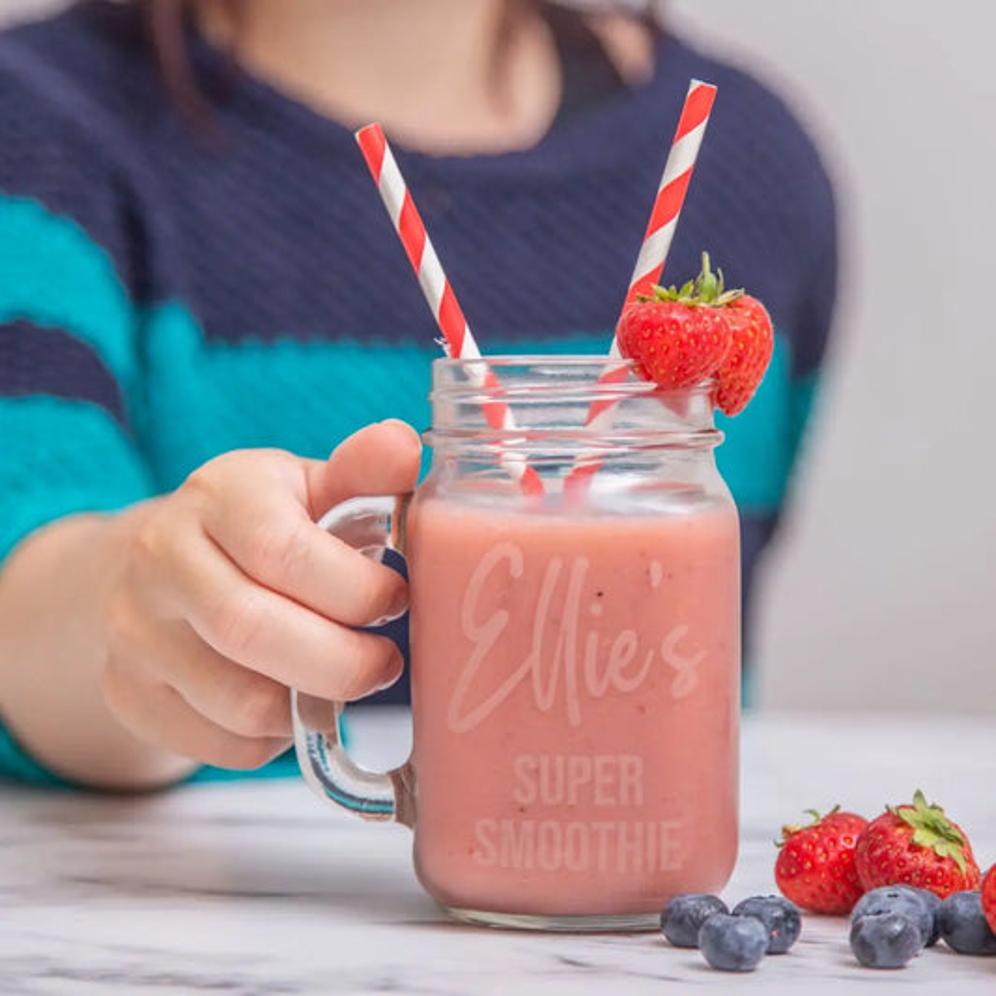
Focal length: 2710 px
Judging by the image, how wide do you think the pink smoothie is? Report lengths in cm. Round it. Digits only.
7
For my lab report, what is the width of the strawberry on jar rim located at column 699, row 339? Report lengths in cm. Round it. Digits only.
4
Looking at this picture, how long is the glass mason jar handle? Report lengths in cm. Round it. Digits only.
8
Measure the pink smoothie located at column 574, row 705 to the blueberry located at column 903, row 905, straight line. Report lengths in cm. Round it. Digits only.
9
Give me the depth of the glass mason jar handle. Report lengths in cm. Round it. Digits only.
67
